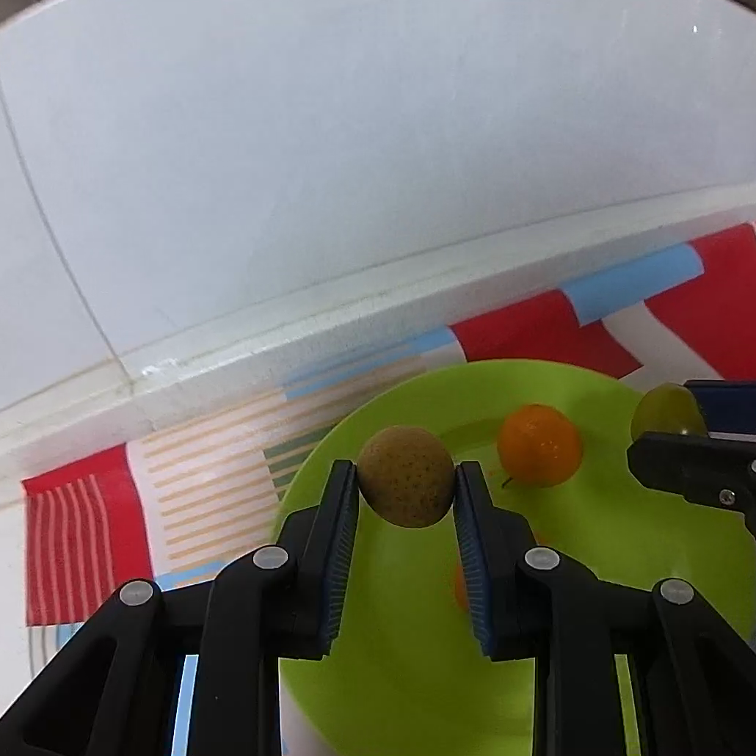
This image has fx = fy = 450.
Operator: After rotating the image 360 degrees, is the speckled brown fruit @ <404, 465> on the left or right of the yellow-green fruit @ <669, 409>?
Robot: left
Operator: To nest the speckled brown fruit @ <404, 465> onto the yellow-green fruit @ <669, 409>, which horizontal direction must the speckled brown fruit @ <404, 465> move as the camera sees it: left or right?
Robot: right
